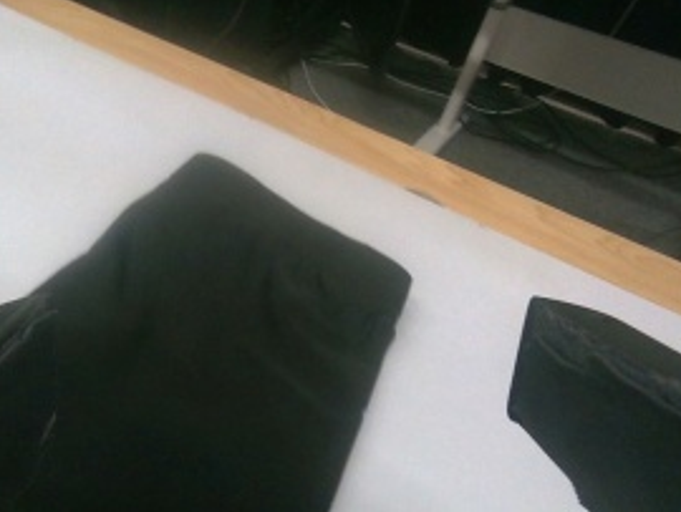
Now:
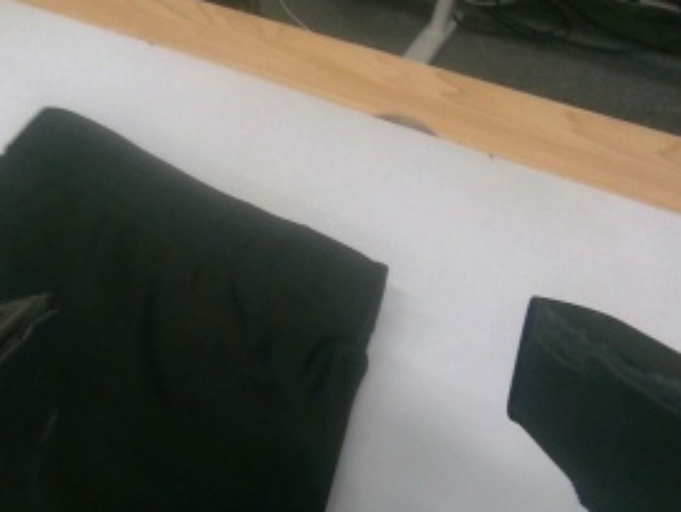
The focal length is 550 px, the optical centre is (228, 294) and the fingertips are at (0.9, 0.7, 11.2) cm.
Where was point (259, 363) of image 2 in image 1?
[335, 321]
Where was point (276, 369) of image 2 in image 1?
[344, 326]
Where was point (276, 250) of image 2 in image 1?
[346, 252]
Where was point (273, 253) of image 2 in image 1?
[344, 253]
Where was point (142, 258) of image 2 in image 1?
[262, 253]
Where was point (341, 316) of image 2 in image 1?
[384, 297]
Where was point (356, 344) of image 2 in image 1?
[391, 317]
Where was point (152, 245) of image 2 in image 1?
[269, 245]
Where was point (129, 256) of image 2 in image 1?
[255, 250]
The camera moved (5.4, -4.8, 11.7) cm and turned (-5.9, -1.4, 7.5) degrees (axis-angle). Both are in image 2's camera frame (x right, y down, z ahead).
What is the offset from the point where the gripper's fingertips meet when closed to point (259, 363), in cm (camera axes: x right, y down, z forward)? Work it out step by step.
Match in image 1: (335, 321)
Lens distortion: small
With the camera's turn undone = (335, 321) rotated by (5.9, 1.4, -7.5) degrees = (348, 249)
Shift in y = 249 - 363 = -114 px
Pixels from centre = 249 - 294 = -45 px
Depth = (focal length · move down - pixels from centre · move ahead) / shift = (550 · (-4.8) - (-45) · 11.7) / (-114) = (-2640 - (-526.5)) / (-114) = -2113.5 / (-114) = 18.5 cm
Right of the camera = (x - centre x) · depth / focal length = (259 - 228) · 18.5 / 550 = 1.0 cm
Down from the camera = (y - centre y) · depth / focal length = (363 - 294) · 18.5 / 550 = 2.3 cm
Offset = (right, down, depth) - fingertips = (1.0, 2.3, 18.5) - (0.9, 0.7, 11.2) = (0.1, 1.6, 7.3) cm
Between the fingers? no
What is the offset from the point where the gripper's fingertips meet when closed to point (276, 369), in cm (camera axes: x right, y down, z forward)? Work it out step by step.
Match in image 1: (344, 326)
Lens distortion: small
With the camera's turn undone = (344, 326) rotated by (5.9, 1.4, -7.5) degrees = (358, 253)
Shift in y = 253 - 369 = -116 px
Pixels from centre = 253 - 294 = -41 px
Depth = (focal length · move down - pixels from centre · move ahead) / shift = (550 · (-4.8) - (-41) · 11.7) / (-116) = (-2640 - (-479.7)) / (-116) = -2160.3 / (-116) = 18.6 cm
Right of the camera = (x - centre x) · depth / focal length = (276 - 228) · 18.6 / 550 = 1.6 cm
Down from the camera = (y - centre y) · depth / focal length = (369 - 294) · 18.6 / 550 = 2.5 cm
Offset = (right, down, depth) - fingertips = (1.6, 2.5, 18.6) - (0.9, 0.7, 11.2) = (0.7, 1.8, 7.4) cm
Between the fingers? no
